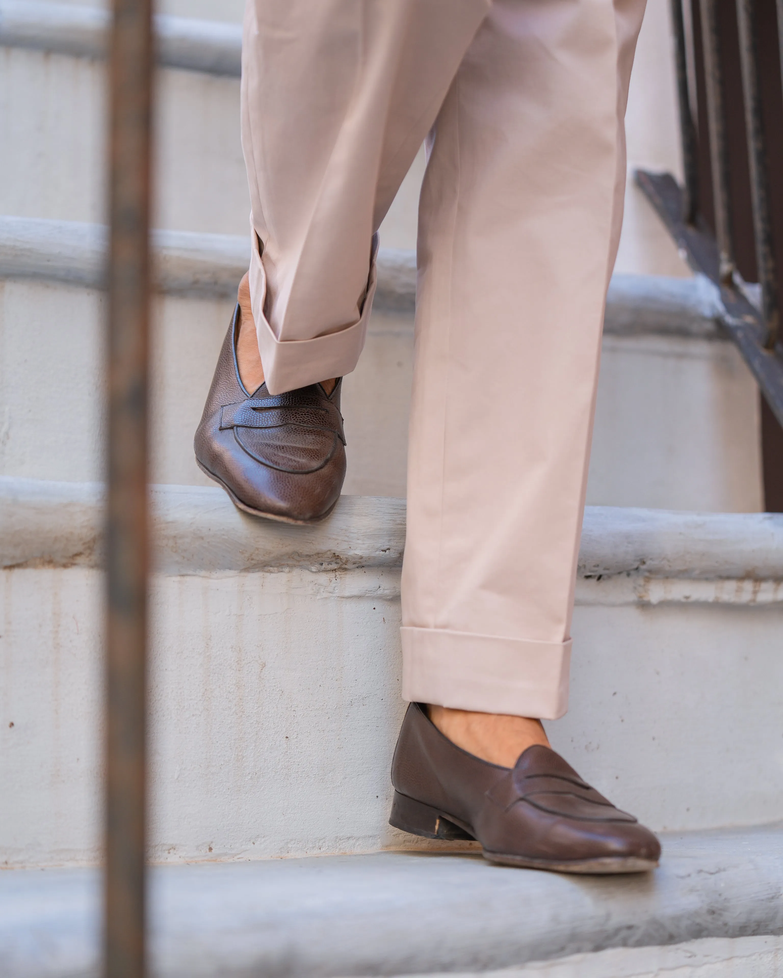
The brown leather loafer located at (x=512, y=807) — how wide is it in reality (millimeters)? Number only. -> 105
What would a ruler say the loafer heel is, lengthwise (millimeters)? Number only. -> 78
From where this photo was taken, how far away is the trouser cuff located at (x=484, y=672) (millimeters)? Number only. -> 1146
